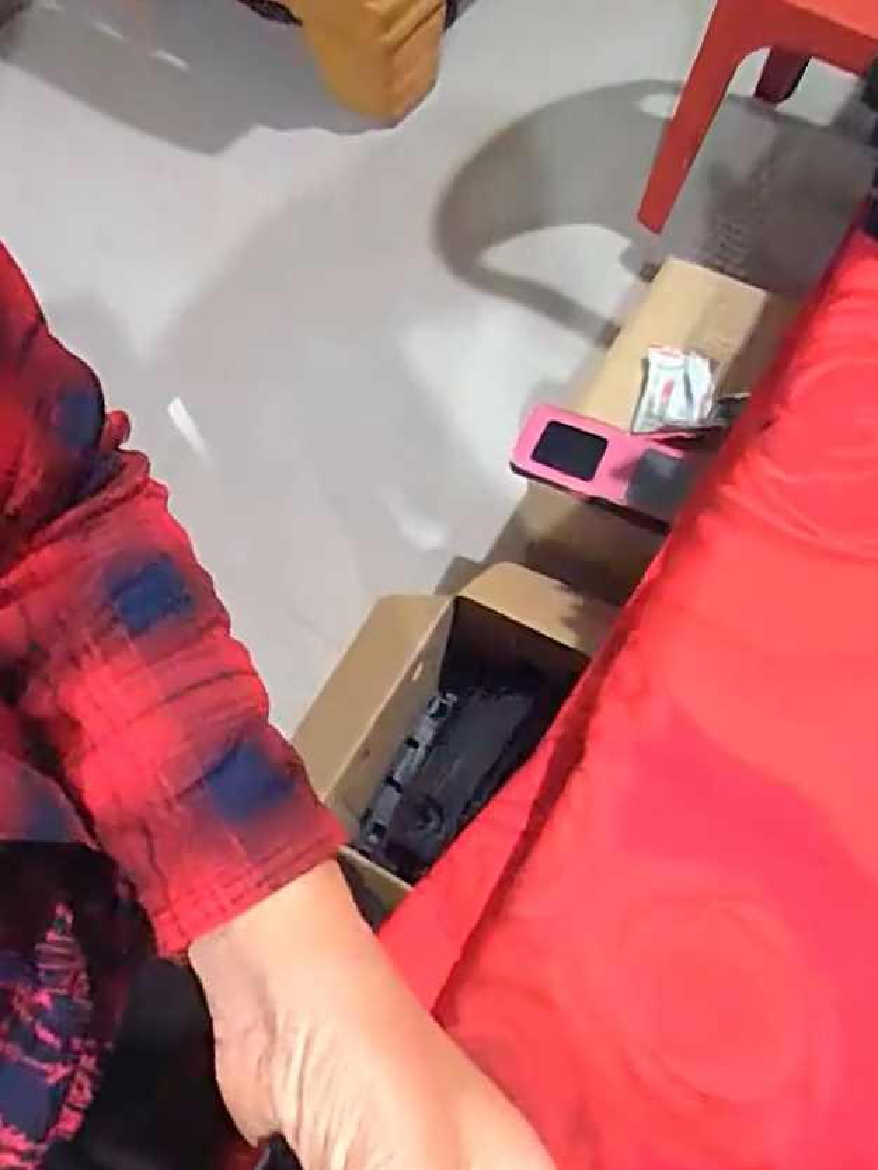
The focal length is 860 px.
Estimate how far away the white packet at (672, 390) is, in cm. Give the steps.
Edges: (673, 348), (674, 431)
True size ≈ 7.8 cm
Size in pixels = sqrt((674 - 673)^2 + (431 - 348)^2) = 83 px
Distance = focal length * true size / size in pixels = 860 * 7.8 / 83 = 80.8 cm
